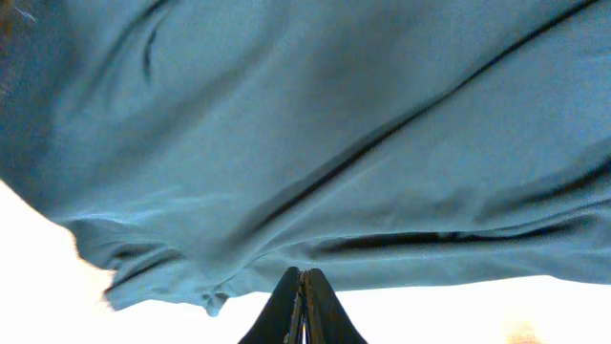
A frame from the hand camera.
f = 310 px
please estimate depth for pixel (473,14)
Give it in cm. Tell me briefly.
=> 19.6 centimetres.
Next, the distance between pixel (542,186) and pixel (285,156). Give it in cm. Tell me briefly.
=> 20.7 centimetres
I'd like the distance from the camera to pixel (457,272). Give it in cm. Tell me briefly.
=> That's 29.6 centimetres.
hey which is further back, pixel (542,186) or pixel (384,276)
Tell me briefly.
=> Probably pixel (384,276).
